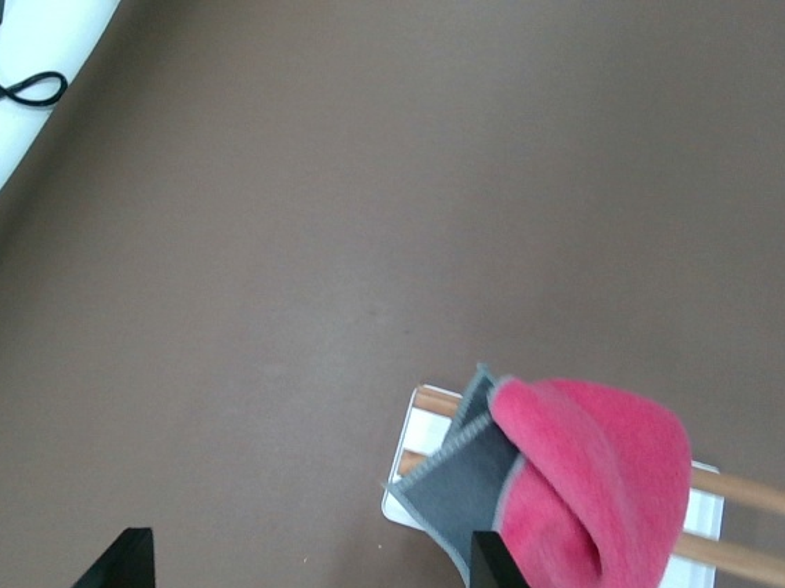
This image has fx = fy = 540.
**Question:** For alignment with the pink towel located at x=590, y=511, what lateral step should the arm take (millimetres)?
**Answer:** right: 113 mm

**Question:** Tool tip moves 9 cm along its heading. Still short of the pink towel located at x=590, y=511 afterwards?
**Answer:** no

